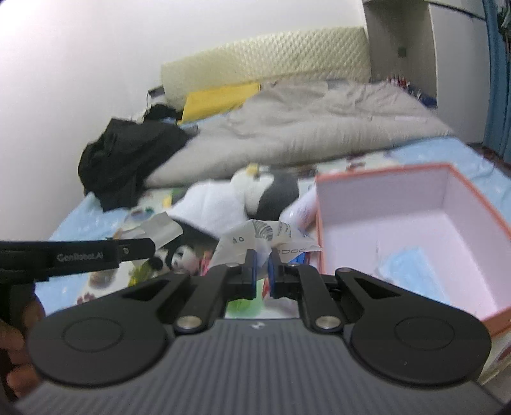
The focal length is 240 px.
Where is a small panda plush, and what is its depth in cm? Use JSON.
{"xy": [265, 193], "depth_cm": 48.2}
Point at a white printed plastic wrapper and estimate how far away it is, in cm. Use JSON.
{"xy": [259, 235], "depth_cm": 14.7}
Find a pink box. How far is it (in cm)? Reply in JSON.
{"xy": [373, 214], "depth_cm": 46.4}
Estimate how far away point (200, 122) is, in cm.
157.9
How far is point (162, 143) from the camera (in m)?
0.88
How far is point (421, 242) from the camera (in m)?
0.38
